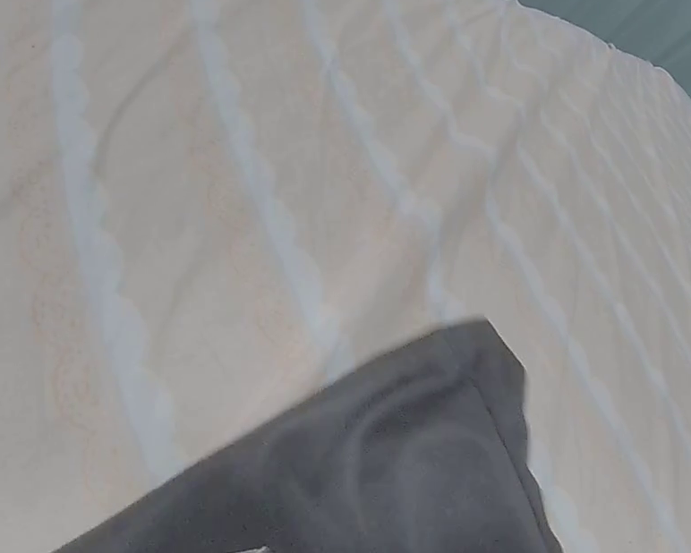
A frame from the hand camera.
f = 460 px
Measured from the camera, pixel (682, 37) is 1.074 m away.
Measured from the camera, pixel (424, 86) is 0.310 m away.
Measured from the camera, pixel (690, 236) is 0.442 m away.
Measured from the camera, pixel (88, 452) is 0.138 m away.
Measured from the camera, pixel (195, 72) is 0.230 m away.
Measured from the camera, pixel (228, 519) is 0.138 m away.
